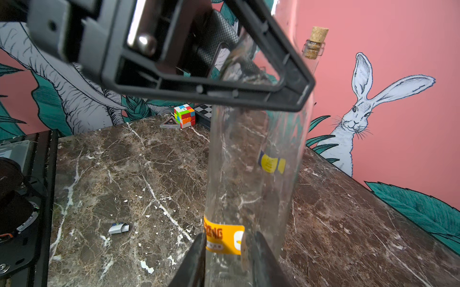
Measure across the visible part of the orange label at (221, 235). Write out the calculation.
Physical size ≈ 1.8 cm
Edge pixels: (219, 253), (224, 224)
Apparent size = √((224 - 219)² + (253 - 224)²) = 29 px
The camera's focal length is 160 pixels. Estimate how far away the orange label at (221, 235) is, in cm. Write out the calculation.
Depth = focal length · physical size / apparent size = 160 · 1.8 / 29 = 9.9 cm
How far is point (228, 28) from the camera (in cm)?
11.1
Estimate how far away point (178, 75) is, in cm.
6.3
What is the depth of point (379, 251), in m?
0.35
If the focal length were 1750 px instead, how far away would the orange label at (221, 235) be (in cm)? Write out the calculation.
Depth = focal length · physical size / apparent size = 1750 · 1.8 / 29 = 108.6 cm
